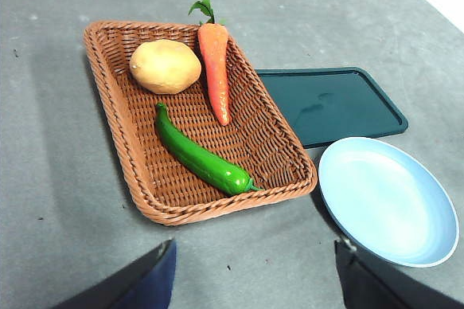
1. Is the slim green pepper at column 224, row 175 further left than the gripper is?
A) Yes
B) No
A)
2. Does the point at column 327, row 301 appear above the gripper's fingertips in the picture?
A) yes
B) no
B)
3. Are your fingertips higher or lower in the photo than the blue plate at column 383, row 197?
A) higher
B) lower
B)
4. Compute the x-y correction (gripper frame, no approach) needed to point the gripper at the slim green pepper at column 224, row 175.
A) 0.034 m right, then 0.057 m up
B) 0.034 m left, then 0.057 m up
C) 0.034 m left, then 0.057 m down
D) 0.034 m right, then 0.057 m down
C)
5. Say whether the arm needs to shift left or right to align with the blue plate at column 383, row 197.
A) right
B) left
A)
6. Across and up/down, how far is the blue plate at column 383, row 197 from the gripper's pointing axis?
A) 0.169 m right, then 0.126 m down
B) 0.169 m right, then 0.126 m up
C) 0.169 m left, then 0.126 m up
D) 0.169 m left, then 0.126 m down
A)
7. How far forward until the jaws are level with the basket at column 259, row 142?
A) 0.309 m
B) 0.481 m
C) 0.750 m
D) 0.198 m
A)
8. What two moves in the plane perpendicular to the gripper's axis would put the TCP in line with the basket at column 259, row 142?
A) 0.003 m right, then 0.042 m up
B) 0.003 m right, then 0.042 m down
B)
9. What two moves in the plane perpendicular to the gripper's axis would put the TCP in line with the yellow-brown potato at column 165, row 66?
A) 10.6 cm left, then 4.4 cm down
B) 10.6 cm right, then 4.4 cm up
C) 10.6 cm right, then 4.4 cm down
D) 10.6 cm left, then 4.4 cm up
D)
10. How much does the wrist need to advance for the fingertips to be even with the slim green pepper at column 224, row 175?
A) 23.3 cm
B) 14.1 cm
A)
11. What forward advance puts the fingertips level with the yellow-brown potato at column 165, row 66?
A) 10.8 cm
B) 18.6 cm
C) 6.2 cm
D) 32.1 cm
D)
